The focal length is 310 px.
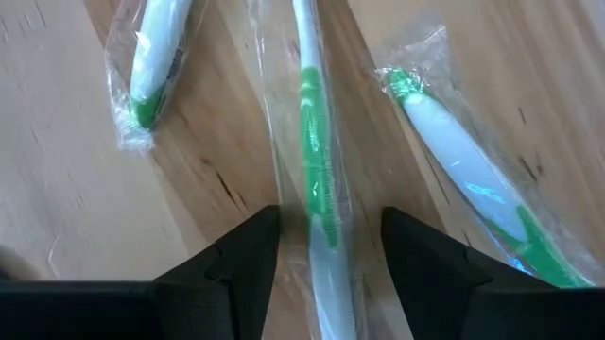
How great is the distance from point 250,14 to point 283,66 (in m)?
0.022

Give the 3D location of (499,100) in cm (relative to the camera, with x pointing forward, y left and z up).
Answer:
(10.9, -7.0, 2.6)

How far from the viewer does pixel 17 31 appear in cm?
10.5

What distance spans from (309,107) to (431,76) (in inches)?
1.79

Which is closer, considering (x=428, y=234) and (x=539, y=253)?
(x=428, y=234)

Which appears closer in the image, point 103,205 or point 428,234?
point 428,234

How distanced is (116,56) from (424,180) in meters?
0.116

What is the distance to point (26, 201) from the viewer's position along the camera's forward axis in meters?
0.106

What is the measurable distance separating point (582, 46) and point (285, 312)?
14.2 cm

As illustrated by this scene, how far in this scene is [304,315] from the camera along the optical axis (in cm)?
10.8

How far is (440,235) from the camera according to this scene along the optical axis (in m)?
0.081

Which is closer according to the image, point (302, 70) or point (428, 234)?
point (428, 234)

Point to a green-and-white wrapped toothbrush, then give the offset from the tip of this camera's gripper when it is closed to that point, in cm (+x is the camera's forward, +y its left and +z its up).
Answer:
(317,189), offset (-0.7, 0.6, 1.3)

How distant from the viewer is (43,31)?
10.5cm

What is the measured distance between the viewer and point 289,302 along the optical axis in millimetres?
107

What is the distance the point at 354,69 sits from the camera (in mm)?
108

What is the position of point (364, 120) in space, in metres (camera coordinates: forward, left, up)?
(0.108, -0.021, 0.018)

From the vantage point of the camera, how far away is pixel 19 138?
4.16 inches
